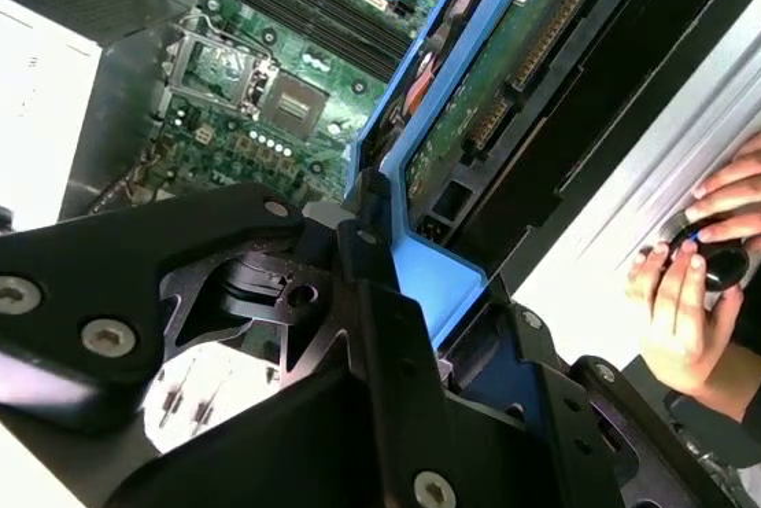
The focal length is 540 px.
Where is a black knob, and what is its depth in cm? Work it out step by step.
Location: (727, 257)
Edges: (688, 226), (738, 282)
Apparent span = √((738 − 688)² + (282 − 226)²) = 75 px
Physical span ≈ 6.5 cm
Distance from the camera = focal length × physical span ÷ apparent span = 540 × 6.5 ÷ 75 = 46.8 cm
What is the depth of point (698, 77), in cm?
43.1
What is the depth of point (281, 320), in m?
0.110
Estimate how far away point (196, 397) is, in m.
0.590
